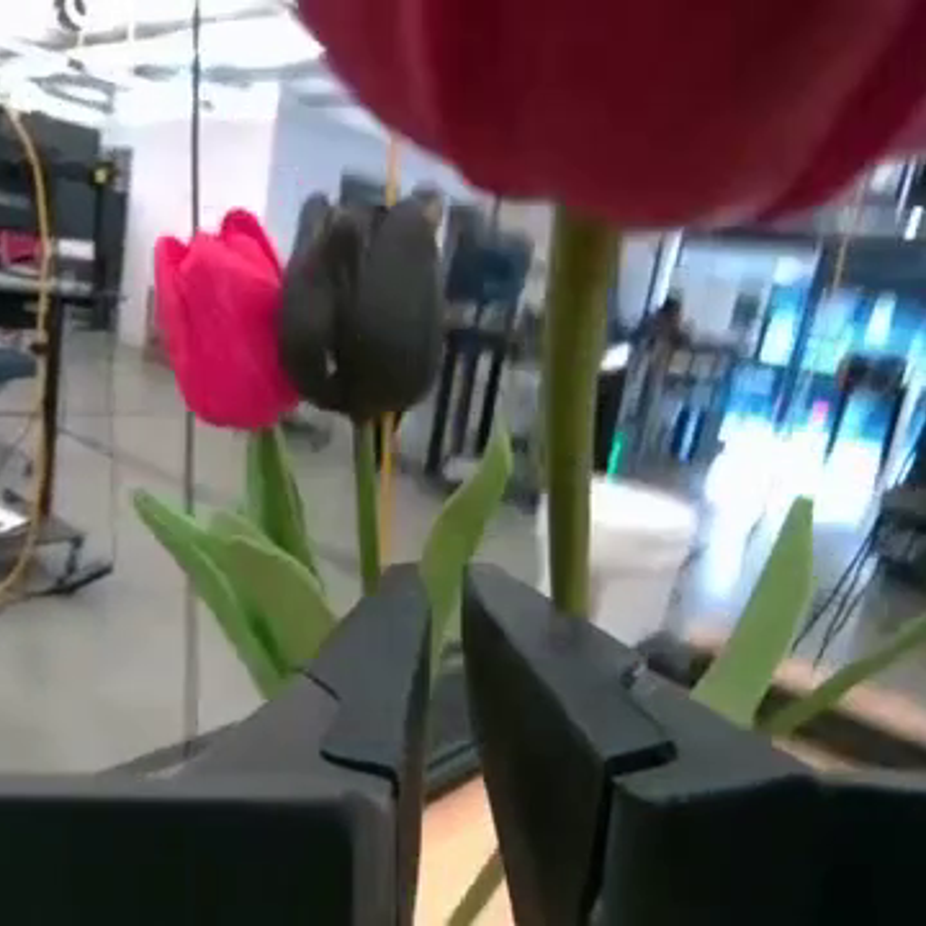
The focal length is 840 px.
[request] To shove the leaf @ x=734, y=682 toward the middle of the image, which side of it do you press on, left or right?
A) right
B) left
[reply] A
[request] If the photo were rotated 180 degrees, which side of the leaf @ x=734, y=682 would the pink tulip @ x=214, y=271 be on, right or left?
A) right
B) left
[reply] A
